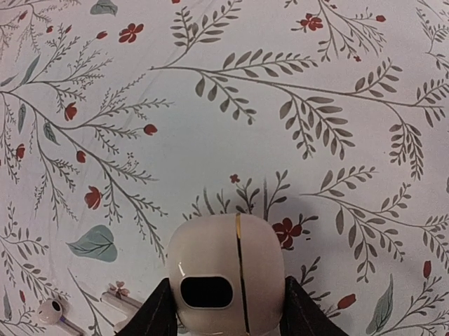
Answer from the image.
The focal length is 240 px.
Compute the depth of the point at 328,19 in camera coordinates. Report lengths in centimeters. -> 11.2 cm
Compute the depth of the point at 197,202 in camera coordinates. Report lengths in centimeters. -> 10.5 cm
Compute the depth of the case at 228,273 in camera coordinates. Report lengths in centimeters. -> 7.4 cm
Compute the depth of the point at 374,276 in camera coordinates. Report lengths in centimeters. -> 9.1 cm
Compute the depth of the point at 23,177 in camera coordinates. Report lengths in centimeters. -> 11.9 cm
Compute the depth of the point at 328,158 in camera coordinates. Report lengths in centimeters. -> 10.1 cm
